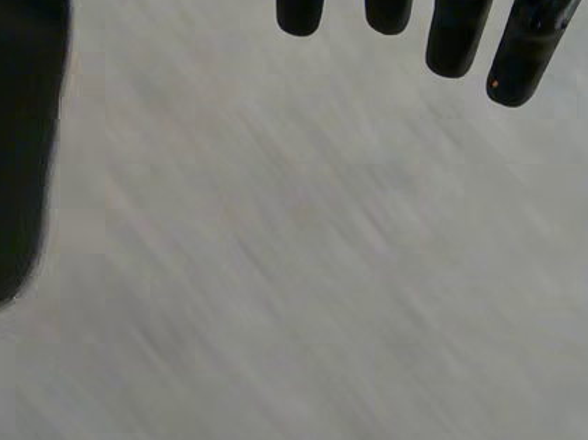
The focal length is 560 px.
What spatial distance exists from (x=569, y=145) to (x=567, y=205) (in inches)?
2.99

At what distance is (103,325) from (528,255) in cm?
51.5

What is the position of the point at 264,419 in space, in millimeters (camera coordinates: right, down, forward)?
(-34, 229, 628)

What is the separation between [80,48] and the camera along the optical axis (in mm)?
549

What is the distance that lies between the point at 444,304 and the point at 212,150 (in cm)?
33.2

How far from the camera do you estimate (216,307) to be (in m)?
0.604

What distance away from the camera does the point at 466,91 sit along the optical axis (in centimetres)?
66.0

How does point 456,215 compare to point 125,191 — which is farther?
point 456,215

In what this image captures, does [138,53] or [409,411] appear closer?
[138,53]

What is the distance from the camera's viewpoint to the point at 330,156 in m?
0.622

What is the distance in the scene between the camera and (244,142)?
59.7cm

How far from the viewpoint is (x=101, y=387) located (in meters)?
0.580

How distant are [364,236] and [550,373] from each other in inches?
12.68

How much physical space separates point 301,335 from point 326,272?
3.05 inches

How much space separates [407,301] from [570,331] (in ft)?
0.784

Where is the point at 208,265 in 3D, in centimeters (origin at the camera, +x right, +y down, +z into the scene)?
(-9.3, 4.9, 59.8)

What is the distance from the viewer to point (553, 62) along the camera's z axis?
2.247 ft

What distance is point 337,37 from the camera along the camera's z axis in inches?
24.16

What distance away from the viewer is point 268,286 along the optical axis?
2.023 ft

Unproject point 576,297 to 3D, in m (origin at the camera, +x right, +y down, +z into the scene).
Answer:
(0.366, 0.101, 0.722)

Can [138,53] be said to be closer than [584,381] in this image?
Yes
